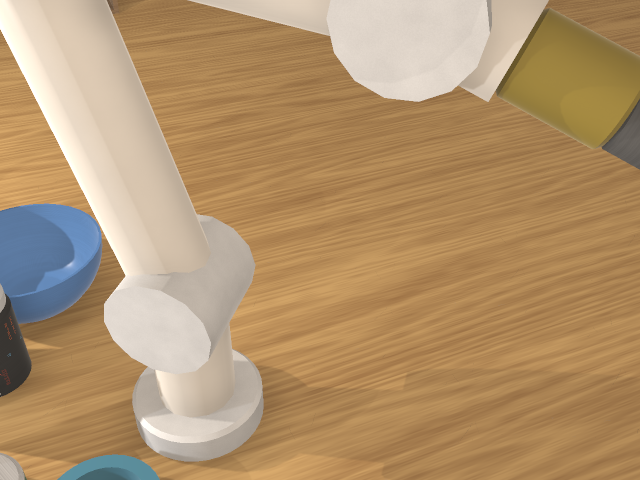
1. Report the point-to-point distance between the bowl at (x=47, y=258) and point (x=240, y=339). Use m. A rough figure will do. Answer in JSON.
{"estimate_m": 0.28}
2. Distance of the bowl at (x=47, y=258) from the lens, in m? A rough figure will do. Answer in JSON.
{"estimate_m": 0.89}
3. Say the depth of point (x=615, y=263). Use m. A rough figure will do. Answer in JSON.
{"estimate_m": 0.91}
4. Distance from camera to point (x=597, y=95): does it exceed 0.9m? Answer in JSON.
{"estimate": false}
